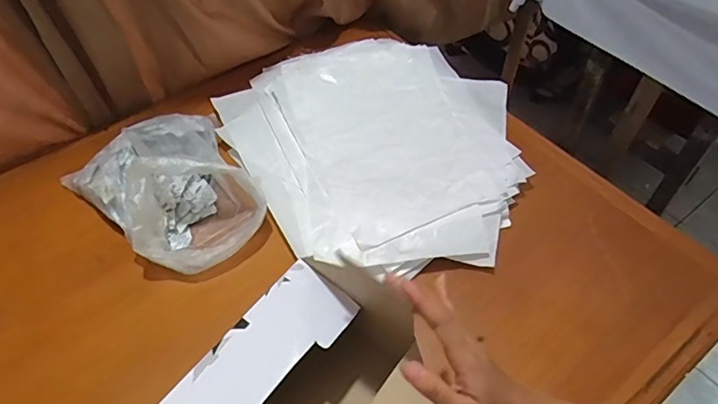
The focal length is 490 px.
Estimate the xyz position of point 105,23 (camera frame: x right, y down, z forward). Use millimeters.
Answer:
(-342, -241, 662)

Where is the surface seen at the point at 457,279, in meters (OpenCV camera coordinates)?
(0.117, 0.092, 0.584)

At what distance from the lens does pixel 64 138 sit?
0.764 m

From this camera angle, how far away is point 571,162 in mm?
699

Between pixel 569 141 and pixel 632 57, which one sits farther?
pixel 569 141

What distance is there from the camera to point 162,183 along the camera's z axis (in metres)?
0.649

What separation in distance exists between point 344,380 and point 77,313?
1.116ft

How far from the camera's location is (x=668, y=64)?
0.807 m

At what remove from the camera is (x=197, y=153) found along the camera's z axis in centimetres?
63.9

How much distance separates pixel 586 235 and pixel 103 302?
24.50 inches

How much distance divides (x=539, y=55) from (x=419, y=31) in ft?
2.516

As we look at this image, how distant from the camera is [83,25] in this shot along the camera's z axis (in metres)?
0.644

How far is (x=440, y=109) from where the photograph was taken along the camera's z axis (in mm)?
737

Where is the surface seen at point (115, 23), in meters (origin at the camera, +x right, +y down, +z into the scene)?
(-0.338, -0.247, 0.680)

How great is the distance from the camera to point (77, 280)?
61.8 centimetres

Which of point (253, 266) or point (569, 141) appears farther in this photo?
point (569, 141)

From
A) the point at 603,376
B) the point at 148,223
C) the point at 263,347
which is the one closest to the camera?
the point at 263,347

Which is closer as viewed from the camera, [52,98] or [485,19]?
[52,98]

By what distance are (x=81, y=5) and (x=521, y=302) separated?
66.2cm

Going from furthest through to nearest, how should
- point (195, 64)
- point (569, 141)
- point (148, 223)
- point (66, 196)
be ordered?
point (569, 141) > point (195, 64) > point (66, 196) > point (148, 223)

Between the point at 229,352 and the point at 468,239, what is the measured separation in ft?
1.011

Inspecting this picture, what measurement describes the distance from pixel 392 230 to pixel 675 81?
58.7 centimetres

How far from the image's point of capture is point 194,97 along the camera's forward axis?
0.843 meters
